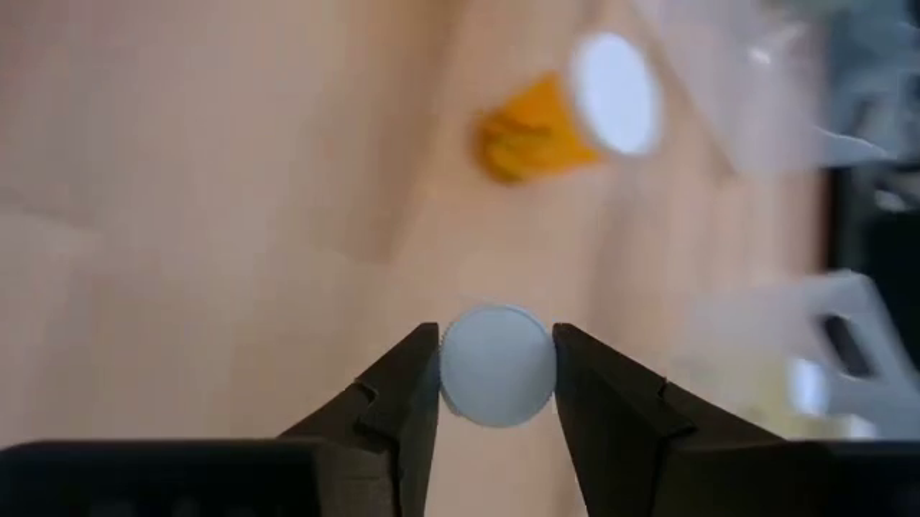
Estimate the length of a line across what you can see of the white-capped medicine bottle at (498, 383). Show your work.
Physical size ≈ 2.5 cm
Edge pixels: (498, 305), (498, 427)
Apparent size = 427 − 305 = 122 px
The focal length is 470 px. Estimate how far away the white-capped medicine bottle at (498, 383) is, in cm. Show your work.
Depth = focal length × physical size / apparent size = 470 × 2.5 / 122 = 9.6 cm
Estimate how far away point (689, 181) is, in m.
0.303
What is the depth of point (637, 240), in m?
0.271
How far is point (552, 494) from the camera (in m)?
0.223
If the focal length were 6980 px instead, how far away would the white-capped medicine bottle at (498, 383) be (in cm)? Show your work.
Depth = focal length × physical size / apparent size = 6980 × 2.5 / 122 = 143.0 cm
